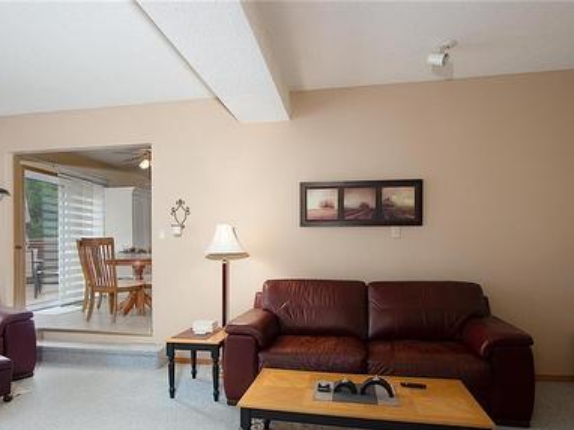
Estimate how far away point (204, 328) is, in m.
3.344
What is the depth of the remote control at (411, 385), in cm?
224.7
